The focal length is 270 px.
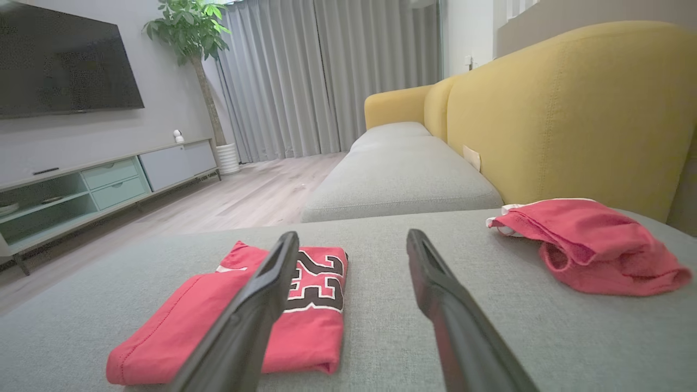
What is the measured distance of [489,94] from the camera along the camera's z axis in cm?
80.3

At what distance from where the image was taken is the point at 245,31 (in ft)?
11.452

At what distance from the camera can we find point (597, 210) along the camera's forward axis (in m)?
0.316

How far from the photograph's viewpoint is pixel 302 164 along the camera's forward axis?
3.376m

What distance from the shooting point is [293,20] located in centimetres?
337.2

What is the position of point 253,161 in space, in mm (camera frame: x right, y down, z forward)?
(-1503, -878, 4219)

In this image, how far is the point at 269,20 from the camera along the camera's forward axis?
3410mm

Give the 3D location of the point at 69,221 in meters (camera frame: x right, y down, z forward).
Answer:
(-1.838, 0.025, 1.687)

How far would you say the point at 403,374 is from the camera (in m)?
0.214

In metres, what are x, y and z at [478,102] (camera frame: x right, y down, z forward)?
(0.449, -0.398, 0.916)

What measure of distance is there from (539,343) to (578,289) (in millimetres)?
87

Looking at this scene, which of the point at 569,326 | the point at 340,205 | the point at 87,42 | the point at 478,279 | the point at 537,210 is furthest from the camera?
the point at 87,42

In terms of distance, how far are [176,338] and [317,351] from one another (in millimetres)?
138

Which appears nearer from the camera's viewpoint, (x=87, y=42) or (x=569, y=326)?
(x=569, y=326)

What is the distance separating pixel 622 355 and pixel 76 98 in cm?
294.2

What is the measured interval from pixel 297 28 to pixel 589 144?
3.866 metres

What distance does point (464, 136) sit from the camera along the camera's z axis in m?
1.131

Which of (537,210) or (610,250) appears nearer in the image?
(610,250)

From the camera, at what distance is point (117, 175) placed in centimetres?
194.7

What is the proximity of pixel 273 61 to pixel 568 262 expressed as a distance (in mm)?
4177

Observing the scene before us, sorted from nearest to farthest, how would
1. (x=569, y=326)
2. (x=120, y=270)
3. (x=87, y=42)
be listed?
(x=569, y=326)
(x=120, y=270)
(x=87, y=42)

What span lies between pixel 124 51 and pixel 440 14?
10.796 ft

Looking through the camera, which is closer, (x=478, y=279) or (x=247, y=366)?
(x=247, y=366)
